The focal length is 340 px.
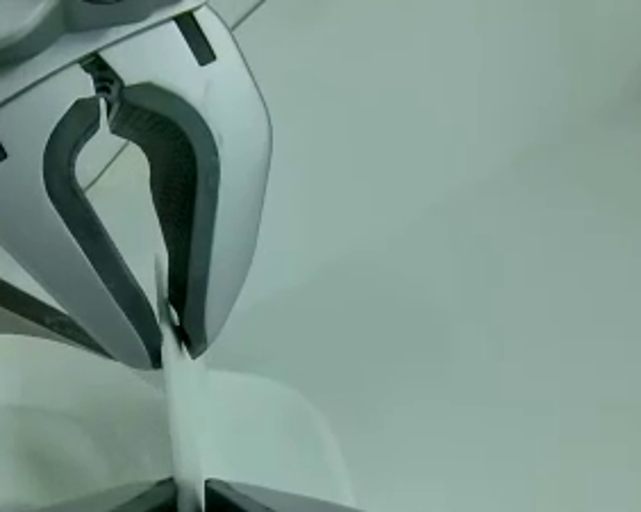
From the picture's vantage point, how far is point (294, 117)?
2.206 ft

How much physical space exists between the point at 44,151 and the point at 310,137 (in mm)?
668

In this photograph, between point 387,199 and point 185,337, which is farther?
point 387,199

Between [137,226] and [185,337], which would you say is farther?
[137,226]

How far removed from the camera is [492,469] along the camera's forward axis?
2.089 feet

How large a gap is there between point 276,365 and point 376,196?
50.5 cm

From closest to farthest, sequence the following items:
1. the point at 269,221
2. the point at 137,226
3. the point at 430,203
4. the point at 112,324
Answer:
the point at 112,324 < the point at 137,226 < the point at 269,221 < the point at 430,203

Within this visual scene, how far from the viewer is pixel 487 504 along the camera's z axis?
1.970 feet

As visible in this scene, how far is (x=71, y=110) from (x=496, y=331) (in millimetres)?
875

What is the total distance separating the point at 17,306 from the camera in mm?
612

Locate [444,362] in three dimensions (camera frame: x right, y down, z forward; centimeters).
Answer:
(28.9, 23.0, 78.3)

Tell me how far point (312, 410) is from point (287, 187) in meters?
0.482

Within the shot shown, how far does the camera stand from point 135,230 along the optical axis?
680 mm

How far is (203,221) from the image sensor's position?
117mm

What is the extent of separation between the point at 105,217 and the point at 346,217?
0.586 m

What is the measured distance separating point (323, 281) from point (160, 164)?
0.868m

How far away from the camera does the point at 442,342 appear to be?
2.656 feet

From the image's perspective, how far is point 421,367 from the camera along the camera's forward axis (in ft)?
2.596

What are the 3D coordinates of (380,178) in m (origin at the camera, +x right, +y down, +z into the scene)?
(0.148, -0.186, 0.877)

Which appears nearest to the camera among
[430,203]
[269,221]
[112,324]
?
[112,324]

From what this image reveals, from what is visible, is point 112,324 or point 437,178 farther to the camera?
point 437,178

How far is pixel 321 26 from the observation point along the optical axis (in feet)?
1.889

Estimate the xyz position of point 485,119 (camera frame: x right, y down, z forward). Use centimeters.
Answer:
(42.0, -33.8, 87.5)
